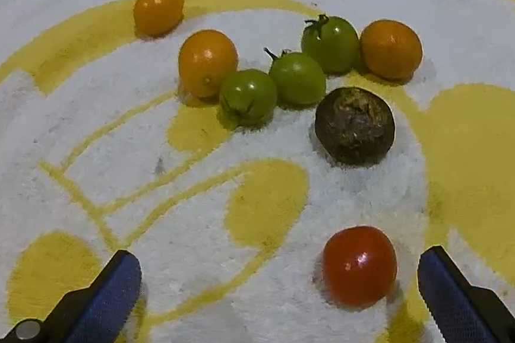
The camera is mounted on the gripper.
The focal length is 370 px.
<question>Hey, how wide's the dark brown fruit near x=353, y=121?</question>
<answer>3.8 cm</answer>
<question>Which one is less deep in the scene, the dark brown fruit near x=353, y=121 or the red tomato near x=360, y=266?</question>
<answer>the red tomato</answer>
